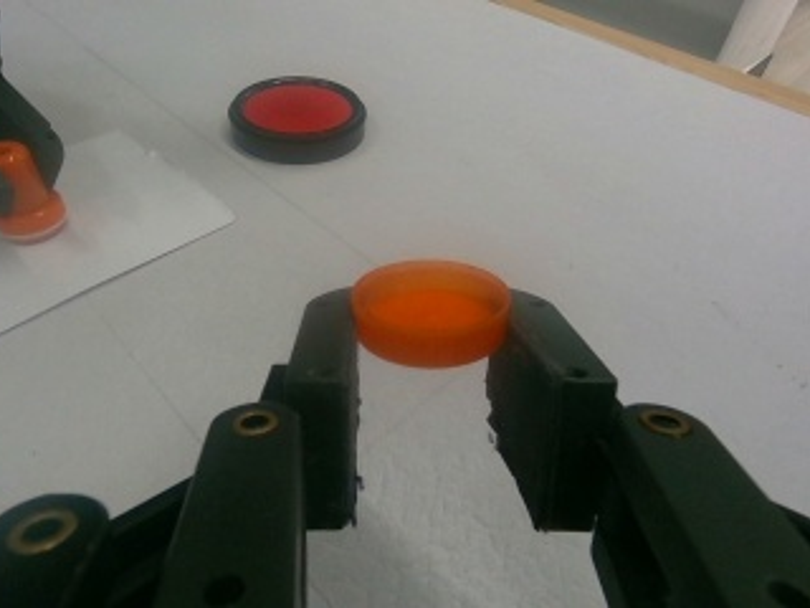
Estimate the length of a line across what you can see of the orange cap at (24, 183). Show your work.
True size ≈ 3.7 cm
Endpoints: (18, 141), (33, 242)
Size in the image = √((33 - 18)² + (242 - 141)²) = 102 px
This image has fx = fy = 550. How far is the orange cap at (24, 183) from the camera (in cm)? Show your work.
Distance = focal length × true size / size in the image = 550 × 3.7 / 102 = 20.0 cm
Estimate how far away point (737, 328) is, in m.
0.202
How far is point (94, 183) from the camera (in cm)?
24.4
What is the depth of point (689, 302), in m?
0.211
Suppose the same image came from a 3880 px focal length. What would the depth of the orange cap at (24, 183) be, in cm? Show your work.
Distance = focal length × true size / size in the image = 3880 × 3.7 / 102 = 140.7 cm
